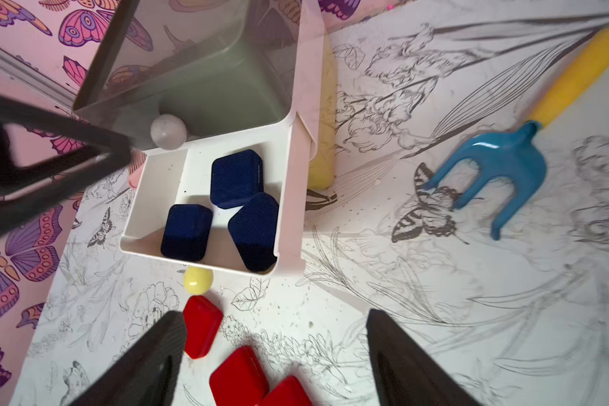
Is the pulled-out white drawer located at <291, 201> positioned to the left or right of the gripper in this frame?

right

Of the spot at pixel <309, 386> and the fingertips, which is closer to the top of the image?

the fingertips

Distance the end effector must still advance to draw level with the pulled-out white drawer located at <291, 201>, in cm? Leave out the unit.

11.6

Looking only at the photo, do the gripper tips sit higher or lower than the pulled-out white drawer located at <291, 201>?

lower

